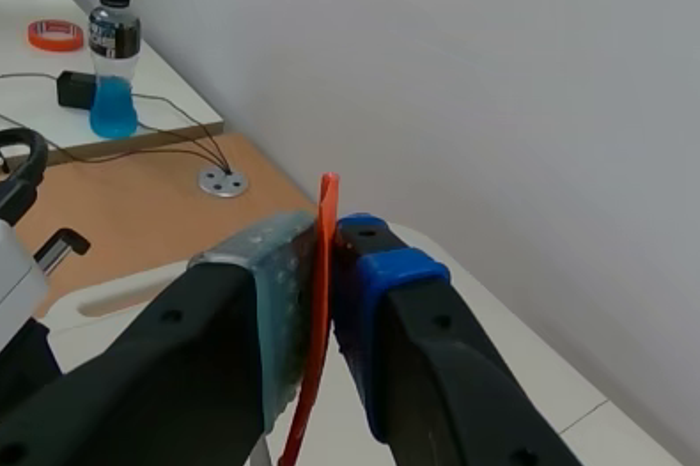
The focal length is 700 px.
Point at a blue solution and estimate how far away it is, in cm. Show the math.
Location: (114, 121)
Opposite edges: (114, 77), (114, 137)
Apparent size = 137 - 77 = 60 px
True size ≈ 8.9 cm
Distance = focal length × true size / apparent size = 700 × 8.9 / 60 = 103.8 cm
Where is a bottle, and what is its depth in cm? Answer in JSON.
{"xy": [114, 25], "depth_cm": 93.7}
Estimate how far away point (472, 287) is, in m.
0.639
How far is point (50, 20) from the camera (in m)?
1.256
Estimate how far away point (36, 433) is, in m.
0.066
